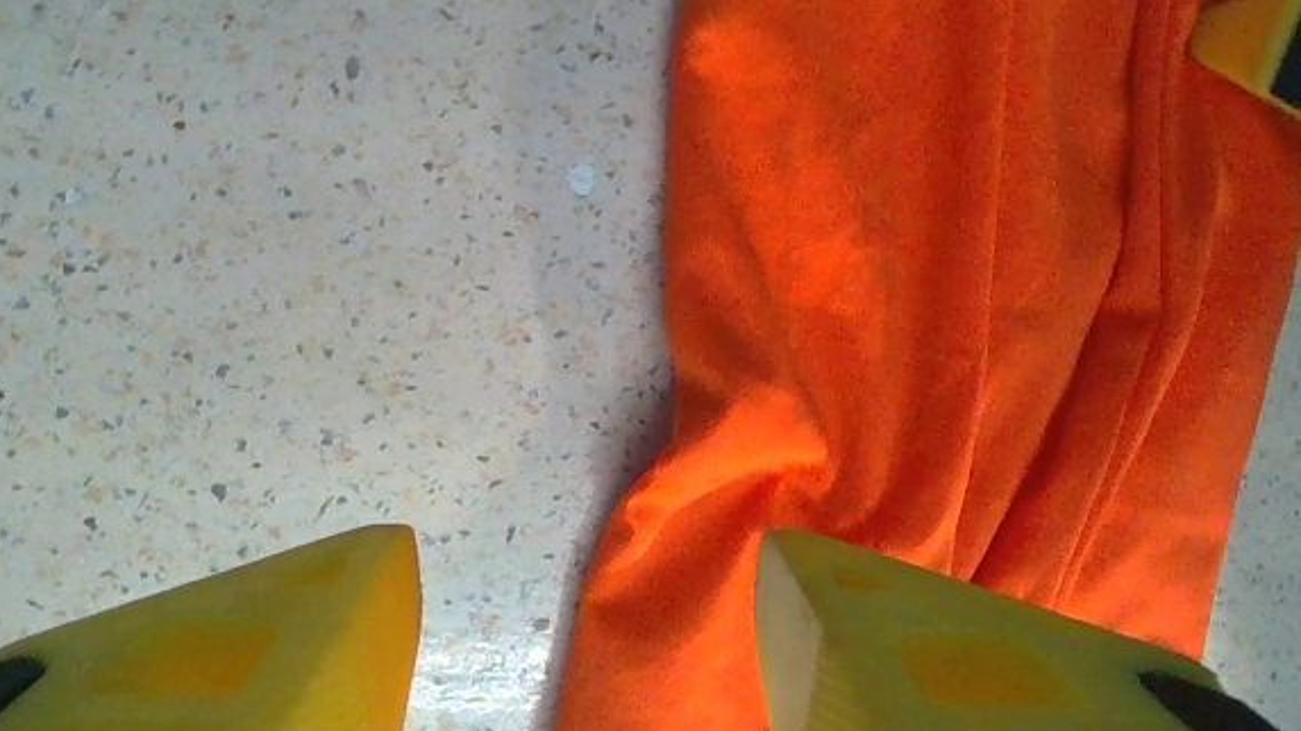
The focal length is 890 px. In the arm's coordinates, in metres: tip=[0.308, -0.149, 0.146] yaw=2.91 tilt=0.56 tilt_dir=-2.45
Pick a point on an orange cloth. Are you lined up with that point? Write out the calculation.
Orange cloth: at (979, 232)
Where the gripper would land: (397, 374)
Offset right in the image ≈ 0.168 m
Offset up in the image ≈ 0.034 m
Image right, in the arm's axes = (cos(yaw), sin(yaw)) = (cos(2.91), sin(2.91)) = (-0.973, 0.230)
Image up, in the arm's axes = (-sin(yaw), cos(yaw)) = (-0.230, -0.973)
Move = offset right × image right + offset up × image up = 0.168 × (-0.973, 0.230) + 0.034 × (-0.230, -0.973) = (-0.171, 0.006) m
Goal = tip + move = (0.308, -0.149) + (-0.171, 0.006) = (0.137, -0.143) m
Distance to move = √((-0.171)² + 0.006²) = 0.171 m
Lined up (within 0.02 m)? 0.171 ≥ 0.02, so no
